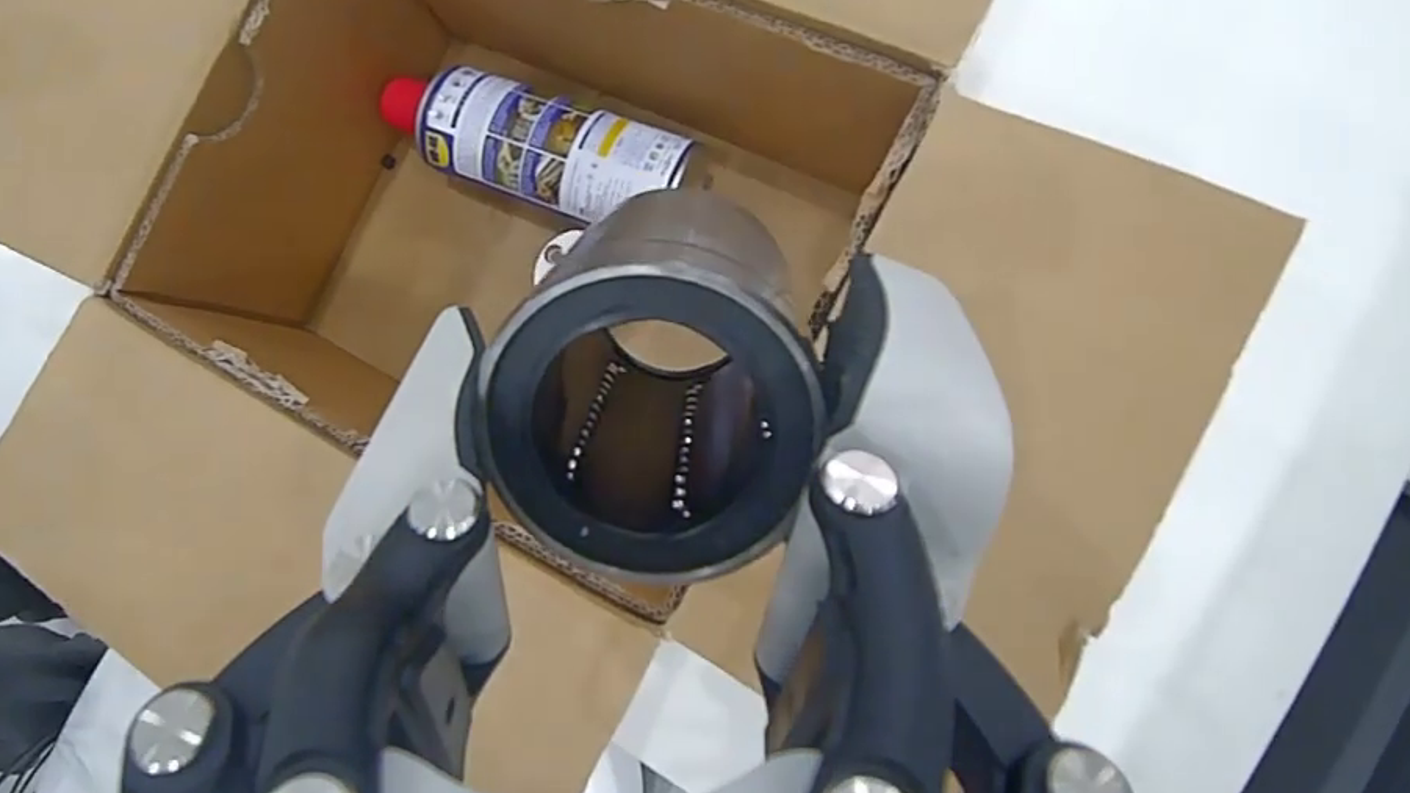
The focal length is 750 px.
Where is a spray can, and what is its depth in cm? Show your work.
Pixel: (478, 125)
Opposite edges: (516, 196), (548, 98)
Apparent size = √((548 − 516)² + (196 − 98)²) = 103 px
True size ≈ 5.7 cm
Depth = focal length × true size / apparent size = 750 × 5.7 / 103 = 41.5 cm
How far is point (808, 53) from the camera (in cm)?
30.7
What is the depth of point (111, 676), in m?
0.764
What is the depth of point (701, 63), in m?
0.365
